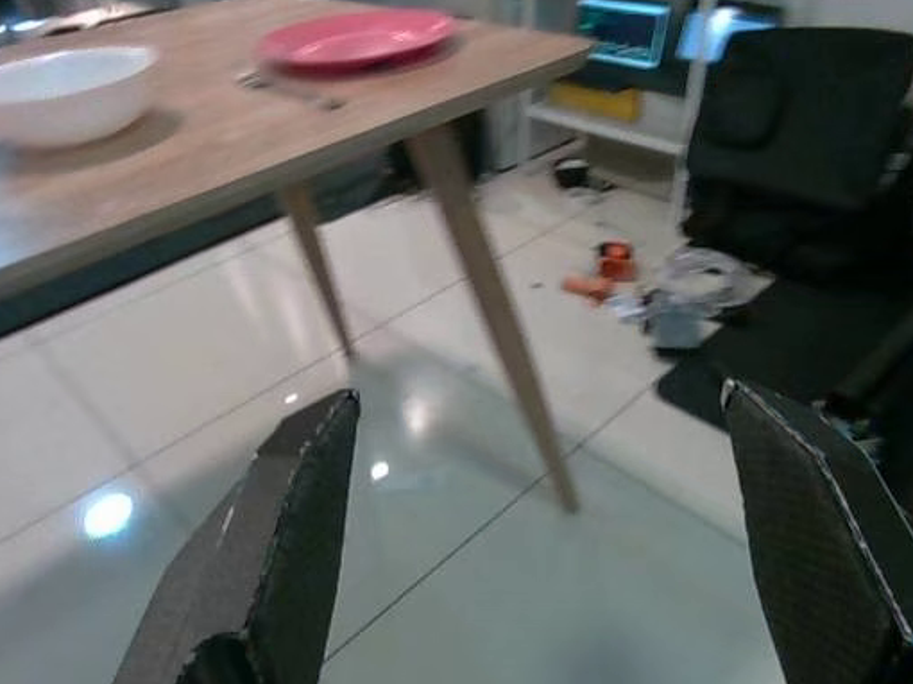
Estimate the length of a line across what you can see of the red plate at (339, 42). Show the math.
Actual span ≈ 20.9 cm
Edge pixels: (258, 53), (454, 27)
Apparent span = sqrt((454 - 258)^2 + (53 - 27)^2) = 198 px
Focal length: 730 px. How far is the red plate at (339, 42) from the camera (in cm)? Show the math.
Distance = focal length * actual span / apparent span = 730 * 20.9 / 198 = 77.1 cm
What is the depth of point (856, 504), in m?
0.076
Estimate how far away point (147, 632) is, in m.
0.068
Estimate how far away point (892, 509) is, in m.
0.077
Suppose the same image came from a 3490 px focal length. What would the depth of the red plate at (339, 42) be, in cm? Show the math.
Distance = focal length * actual span / apparent span = 3490 * 20.9 / 198 = 368.4 cm
